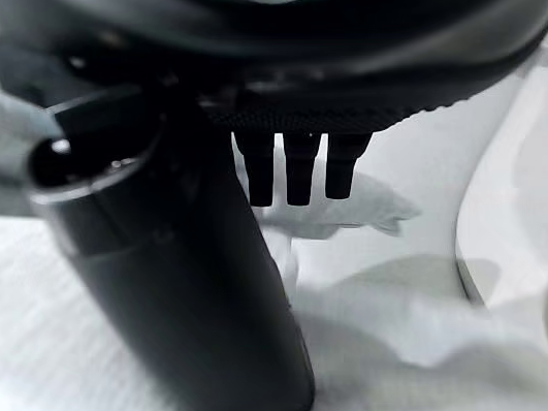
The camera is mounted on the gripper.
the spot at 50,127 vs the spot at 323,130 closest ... spot at 50,127
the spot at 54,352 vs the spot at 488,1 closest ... spot at 488,1
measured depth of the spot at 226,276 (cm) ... 6.5
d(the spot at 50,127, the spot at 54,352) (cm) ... 8.0
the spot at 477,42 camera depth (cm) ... 5.5
